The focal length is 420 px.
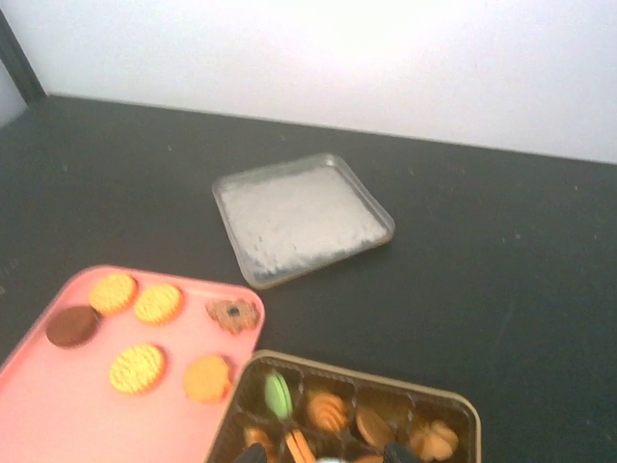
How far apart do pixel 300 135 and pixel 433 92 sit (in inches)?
8.31

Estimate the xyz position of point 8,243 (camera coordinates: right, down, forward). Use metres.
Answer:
(-0.369, 0.015, 0.516)

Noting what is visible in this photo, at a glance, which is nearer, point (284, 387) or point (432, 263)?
point (284, 387)

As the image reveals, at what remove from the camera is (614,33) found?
49.6 centimetres

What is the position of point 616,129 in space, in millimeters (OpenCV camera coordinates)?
(437, -144, 577)

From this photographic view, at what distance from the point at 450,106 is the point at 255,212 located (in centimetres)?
33.9

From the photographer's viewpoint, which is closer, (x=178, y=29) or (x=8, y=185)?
(x=8, y=185)

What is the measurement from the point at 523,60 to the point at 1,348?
0.695 meters

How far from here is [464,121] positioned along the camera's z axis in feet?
2.076

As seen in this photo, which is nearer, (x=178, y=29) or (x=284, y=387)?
(x=284, y=387)

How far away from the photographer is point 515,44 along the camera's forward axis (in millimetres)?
537

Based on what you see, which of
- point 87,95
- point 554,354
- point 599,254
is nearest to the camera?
point 554,354

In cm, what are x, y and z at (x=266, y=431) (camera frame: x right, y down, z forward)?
(-3.1, 14.7, 30.6)

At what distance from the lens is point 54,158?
647 millimetres

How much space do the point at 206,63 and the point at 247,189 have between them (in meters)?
0.269

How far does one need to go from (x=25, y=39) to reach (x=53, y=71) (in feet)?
0.213

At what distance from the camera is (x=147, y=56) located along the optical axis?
711 millimetres

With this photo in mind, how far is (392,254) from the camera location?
1.559 ft

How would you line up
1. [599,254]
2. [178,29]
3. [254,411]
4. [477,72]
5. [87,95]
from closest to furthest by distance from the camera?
[254,411], [599,254], [477,72], [178,29], [87,95]

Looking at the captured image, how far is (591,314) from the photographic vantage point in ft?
1.334

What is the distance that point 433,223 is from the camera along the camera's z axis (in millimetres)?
509

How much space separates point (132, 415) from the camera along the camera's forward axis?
356mm

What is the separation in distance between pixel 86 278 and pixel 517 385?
0.446 m
